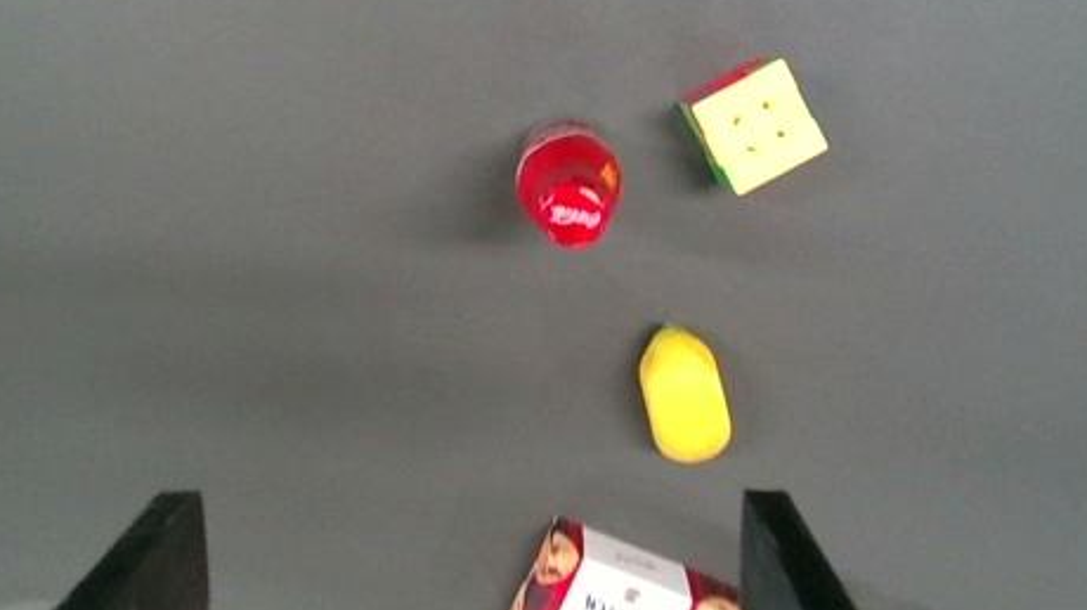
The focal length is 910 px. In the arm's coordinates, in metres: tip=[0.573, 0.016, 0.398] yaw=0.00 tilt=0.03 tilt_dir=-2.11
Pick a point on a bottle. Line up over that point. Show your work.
Bottle: pixel (565, 185)
Going straight down, the gripper lands at: (516, 183)
Offset right in the image ≈ 0.027 m
Offset up in the image ≈ 0.014 m
Image right, in the arm's axes = (cos(yaw), sin(yaw)) = (cos(0.00), sin(0.00)) = (1.000, 0.000)
Image up, in the arm's axes = (-sin(yaw), cos(yaw)) = (0.000, 1.000)
Move = offset right × image right + offset up × image up = 0.027 × (1.000, 0.000) + 0.014 × (0.000, 1.000) = (0.027, 0.014) m
Target = tip + move = (0.573, 0.016) + (0.027, 0.014) = (0.600, 0.030) m
Distance to move = √(0.027² + 0.014²) = 0.030 m
Lined up already (within 0.02 m)? 0.030 ≥ 0.02, so no
